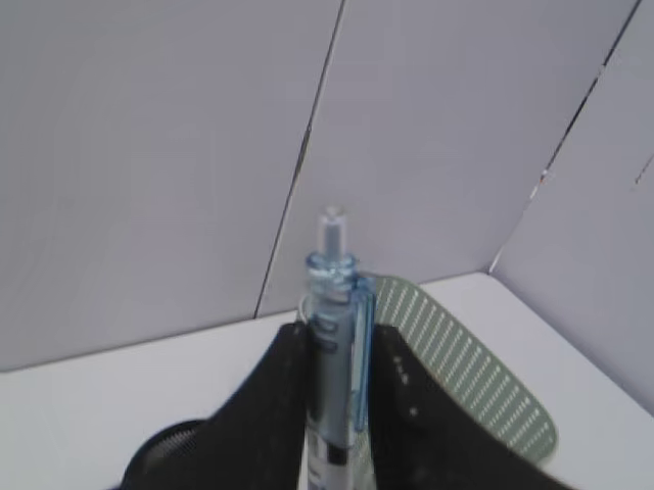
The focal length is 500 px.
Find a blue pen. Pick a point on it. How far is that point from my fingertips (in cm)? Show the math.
Where the fingertips would meet: pixel (338, 376), depth ≈ 12.0 cm
Blue pen: pixel (337, 306), depth ≈ 10.3 cm
Forward = object depth - fingertip depth = 10.3 - 12.0 = -1.7 cm
Right of the fingertips ≈ -0.1 cm
Down from the fingertips ≈ -1.9 cm
Total distance = √(forward² + right² + down²) = √((-1.7)² + (-0.1)² + (-1.9)²) = 2.6 cm
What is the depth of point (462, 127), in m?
0.516
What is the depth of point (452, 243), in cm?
64.5
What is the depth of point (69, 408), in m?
0.374
